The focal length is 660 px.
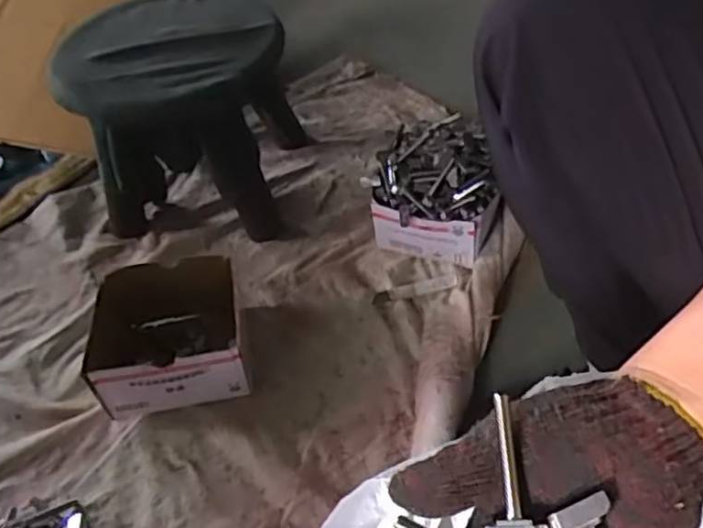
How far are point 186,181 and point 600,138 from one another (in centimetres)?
69.2

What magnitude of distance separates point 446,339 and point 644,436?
0.418 meters

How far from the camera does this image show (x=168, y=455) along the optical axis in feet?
2.188

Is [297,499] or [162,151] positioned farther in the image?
[162,151]

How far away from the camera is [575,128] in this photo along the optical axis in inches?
13.50

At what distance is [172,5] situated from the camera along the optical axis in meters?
0.831

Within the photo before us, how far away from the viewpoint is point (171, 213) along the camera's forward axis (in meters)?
0.914

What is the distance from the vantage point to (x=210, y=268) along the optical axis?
74.5 cm

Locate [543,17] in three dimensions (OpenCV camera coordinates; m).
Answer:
(0.100, -0.129, 0.339)

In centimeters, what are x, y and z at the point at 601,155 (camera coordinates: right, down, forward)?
(13.4, -5.8, 34.5)

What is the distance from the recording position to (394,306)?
75.2 centimetres

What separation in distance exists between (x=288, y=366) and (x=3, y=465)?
0.302 metres

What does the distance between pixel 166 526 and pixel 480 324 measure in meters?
0.365

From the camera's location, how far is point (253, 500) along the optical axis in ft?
2.054

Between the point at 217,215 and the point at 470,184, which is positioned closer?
the point at 470,184

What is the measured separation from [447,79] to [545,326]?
19.42 inches

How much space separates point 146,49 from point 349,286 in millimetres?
354

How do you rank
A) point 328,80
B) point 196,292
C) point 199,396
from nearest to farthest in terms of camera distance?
point 199,396 → point 196,292 → point 328,80

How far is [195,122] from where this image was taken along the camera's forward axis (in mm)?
755

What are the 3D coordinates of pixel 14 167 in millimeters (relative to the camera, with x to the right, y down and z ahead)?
(-505, -145, 1016)

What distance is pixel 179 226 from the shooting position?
88.4cm

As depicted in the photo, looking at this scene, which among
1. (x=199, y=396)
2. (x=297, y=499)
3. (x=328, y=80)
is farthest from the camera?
(x=328, y=80)

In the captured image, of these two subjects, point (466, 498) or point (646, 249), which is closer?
point (466, 498)
